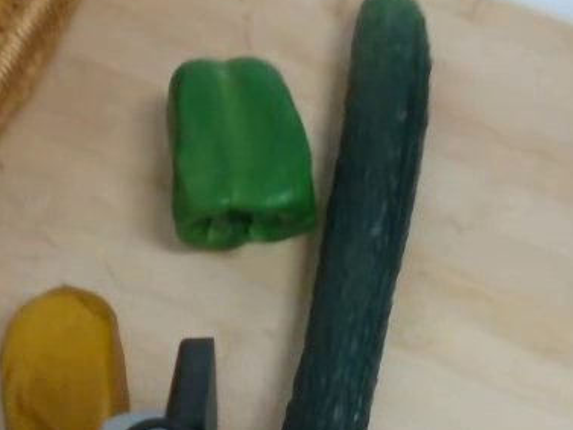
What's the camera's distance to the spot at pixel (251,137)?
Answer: 39.0 cm
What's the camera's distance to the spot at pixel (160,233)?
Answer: 44.0 cm
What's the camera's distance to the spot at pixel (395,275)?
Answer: 41.0 cm
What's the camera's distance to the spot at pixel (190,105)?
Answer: 39.6 cm
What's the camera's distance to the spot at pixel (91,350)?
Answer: 37.0 cm
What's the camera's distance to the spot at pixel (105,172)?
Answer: 45.1 cm
